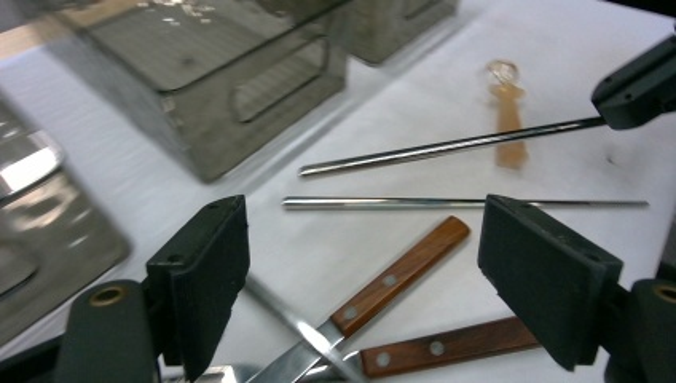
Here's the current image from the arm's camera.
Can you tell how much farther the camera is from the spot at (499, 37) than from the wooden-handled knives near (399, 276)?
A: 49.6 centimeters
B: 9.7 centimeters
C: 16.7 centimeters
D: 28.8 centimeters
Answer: C: 16.7 centimeters
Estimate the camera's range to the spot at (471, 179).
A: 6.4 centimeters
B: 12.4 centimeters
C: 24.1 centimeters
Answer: C: 24.1 centimeters
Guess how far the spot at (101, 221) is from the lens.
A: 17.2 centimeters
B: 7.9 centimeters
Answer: A: 17.2 centimeters
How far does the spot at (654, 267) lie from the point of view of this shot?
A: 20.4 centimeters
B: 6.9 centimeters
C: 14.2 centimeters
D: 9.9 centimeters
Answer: A: 20.4 centimeters
